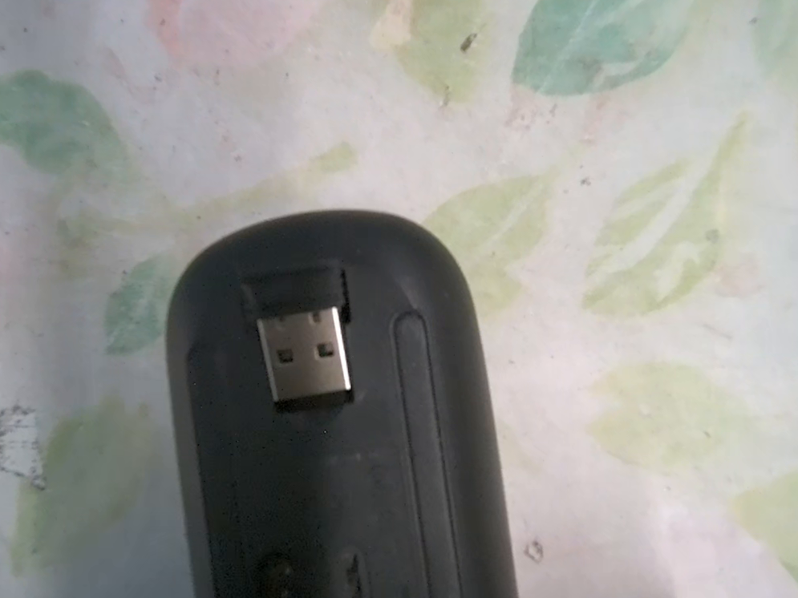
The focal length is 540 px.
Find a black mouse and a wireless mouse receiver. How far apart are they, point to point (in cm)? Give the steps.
Black mouse: at (356, 548), depth ≈ 8.1 cm
Wireless mouse receiver: at (307, 357), depth ≈ 8.1 cm
Difference across the image ≈ 2.8 cm
Depth difference = 8.1 - 8.1 = 0.0 cm
Straight-line distance = √(difference across the image² + depth difference²) = √(2.8² + 0.0²) = 2.8 cm
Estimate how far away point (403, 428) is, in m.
0.081
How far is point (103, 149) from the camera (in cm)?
10.9
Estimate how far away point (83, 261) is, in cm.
11.0
